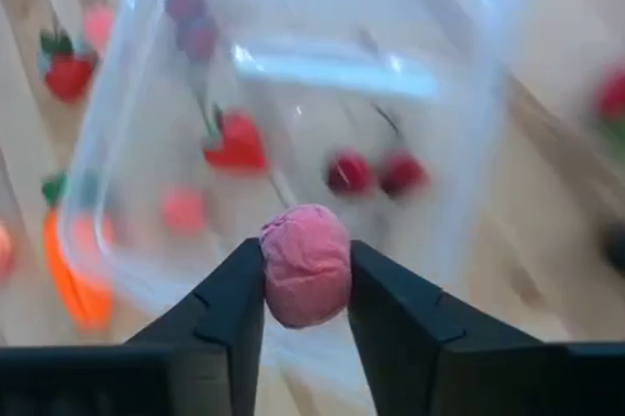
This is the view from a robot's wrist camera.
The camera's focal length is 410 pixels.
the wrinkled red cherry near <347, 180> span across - 2.2 cm
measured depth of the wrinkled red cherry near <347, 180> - 21.5 cm
